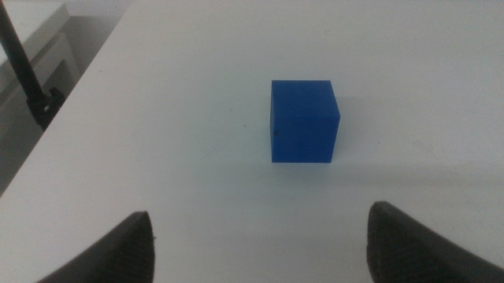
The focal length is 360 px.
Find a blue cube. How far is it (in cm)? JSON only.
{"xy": [305, 112], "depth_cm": 25.6}
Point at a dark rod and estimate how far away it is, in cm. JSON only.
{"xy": [11, 43], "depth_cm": 40.4}
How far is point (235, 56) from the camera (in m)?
0.421
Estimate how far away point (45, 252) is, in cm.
23.2
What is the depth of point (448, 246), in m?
0.086
